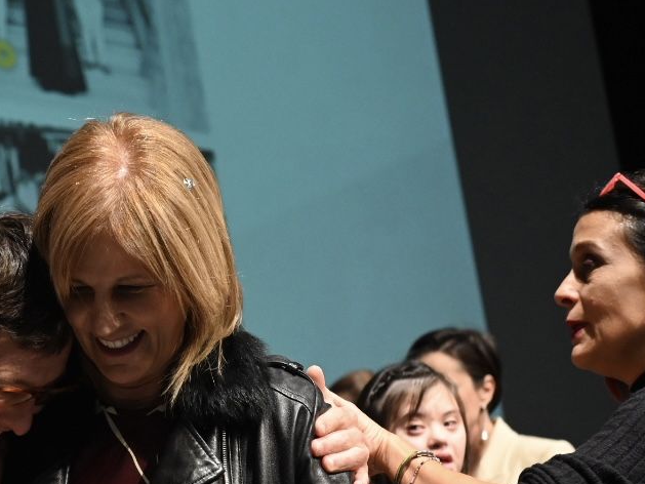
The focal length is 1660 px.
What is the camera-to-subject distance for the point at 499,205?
6.30 metres

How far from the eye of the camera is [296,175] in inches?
215

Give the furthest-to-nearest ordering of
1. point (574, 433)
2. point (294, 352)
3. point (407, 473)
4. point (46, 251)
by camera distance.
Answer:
point (574, 433), point (294, 352), point (407, 473), point (46, 251)

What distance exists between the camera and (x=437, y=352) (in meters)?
4.54

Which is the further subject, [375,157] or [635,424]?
[375,157]

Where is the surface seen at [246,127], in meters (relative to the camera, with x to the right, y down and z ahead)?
(-0.25, -0.37, 5.37)

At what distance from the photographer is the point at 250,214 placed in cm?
525

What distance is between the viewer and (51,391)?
1990 mm

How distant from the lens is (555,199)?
21.3 feet

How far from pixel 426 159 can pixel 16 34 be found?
1796mm

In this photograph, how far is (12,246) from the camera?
2.00m

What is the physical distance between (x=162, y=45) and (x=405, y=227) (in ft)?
3.80

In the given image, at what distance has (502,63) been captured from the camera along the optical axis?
648 cm

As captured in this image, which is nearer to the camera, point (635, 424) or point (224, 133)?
point (635, 424)

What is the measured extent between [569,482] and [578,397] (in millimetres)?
4190

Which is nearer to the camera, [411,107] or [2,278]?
[2,278]

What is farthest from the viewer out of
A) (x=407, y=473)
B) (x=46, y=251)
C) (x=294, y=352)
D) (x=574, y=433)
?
(x=574, y=433)

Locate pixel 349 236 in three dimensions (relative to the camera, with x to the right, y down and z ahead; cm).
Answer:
(9, -2, 558)

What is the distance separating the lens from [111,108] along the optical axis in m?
5.00

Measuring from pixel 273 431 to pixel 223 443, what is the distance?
61 mm

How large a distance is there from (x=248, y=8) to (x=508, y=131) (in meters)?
1.36

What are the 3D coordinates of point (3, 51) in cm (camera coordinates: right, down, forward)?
(-91, -54, 471)

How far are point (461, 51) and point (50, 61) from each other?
1988 millimetres
